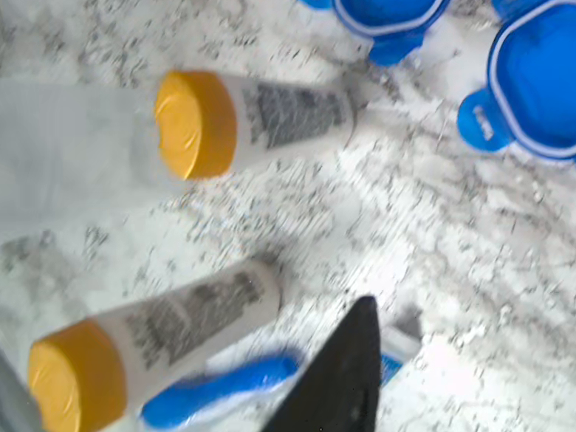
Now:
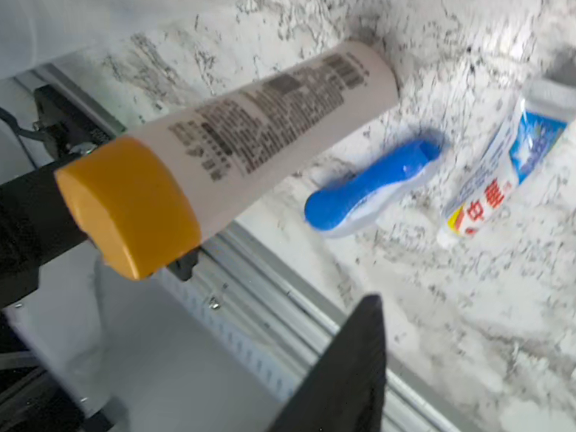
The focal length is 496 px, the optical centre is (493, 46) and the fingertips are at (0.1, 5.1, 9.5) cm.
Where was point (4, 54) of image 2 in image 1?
[10, 224]
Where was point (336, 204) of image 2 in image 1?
[184, 405]
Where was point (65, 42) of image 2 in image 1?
[49, 216]
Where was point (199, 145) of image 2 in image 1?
[142, 337]
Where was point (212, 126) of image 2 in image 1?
[153, 322]
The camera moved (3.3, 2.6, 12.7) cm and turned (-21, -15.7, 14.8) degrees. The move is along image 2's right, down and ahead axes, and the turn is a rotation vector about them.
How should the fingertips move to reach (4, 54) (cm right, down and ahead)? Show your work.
Match in image 1: (10, 224)
Lens distortion: small
With the camera's turn undone = (10, 224) rotated by (21, 15.7, -14.8) degrees = (272, 96)
Shift in x = 272 − 4 = 268 px
Pixels from centre = 272 − 493 = -221 px
Depth = (focal length × move right − pixels from centre × move ahead) / shift = (496 × 3.3 − (-221) × 12.7) / 268 = (1636.8 − (-2806.7)) / 268 = 4443.5 / 268 = 16.6 cm
Right of the camera = (x − centre x) × depth / focal length = (4 − 493) × 16.6 / 496 = -16.4 cm
Down from the camera = (y − centre y) × depth / focal length = (54 − 46) × 16.6 / 496 = 0.3 cm
From the fingertips = (right, down, depth) − fingertips = (-16.4, 0.3, 16.6) − (0.1, 5.1, 9.5) = (-16.5, -4.8, 7.1) cm
If I closed now, would that point be between the fingertips? no
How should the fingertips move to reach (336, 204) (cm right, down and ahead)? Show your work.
Match in image 1: (184, 405)
Lens distortion: small, but non-square pixels can throw off triangulation
Depth ≈ 26.2 cm
Right of the camera ≈ -8.3 cm
Down from the camera ≈ 7.8 cm
From the fingertips = (right, down, depth) − fingertips = (-8.3, 7.8, 26.2) − (0.1, 5.1, 9.5) = (-8.4, 2.7, 16.7) cm
If I closed now, would that point be between the fingertips? no
